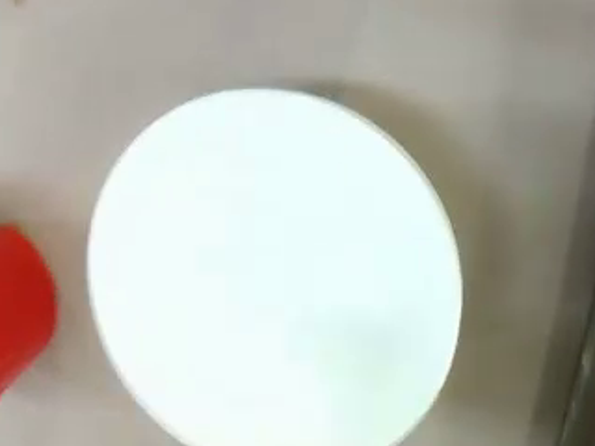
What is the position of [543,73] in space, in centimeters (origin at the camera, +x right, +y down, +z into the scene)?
(7.4, -4.7, 19.3)

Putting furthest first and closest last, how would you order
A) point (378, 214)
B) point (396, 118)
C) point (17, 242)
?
point (17, 242)
point (396, 118)
point (378, 214)

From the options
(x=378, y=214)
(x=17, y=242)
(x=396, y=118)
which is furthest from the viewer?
(x=17, y=242)

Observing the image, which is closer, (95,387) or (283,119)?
(283,119)

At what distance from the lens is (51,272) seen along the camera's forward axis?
0.901 ft

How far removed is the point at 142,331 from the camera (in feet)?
0.656

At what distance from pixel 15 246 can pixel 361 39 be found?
16.1 cm

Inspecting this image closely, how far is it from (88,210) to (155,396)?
9.0cm

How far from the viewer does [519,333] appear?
8.37 inches

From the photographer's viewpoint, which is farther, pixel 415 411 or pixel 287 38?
pixel 287 38

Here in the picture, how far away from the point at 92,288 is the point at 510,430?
149 millimetres

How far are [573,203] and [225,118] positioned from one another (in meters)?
0.109

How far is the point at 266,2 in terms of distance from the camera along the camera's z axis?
21.8 centimetres

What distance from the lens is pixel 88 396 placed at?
283 millimetres

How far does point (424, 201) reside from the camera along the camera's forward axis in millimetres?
165

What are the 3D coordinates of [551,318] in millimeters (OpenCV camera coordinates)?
(83, 31, 208)

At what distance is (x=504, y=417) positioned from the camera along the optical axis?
220 mm

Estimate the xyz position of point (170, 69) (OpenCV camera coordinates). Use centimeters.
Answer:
(-4.6, -5.5, 23.5)

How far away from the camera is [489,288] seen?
21.3cm

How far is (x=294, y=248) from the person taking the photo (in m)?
0.177

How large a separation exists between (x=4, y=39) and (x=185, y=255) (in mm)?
143

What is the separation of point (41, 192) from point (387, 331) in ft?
0.539
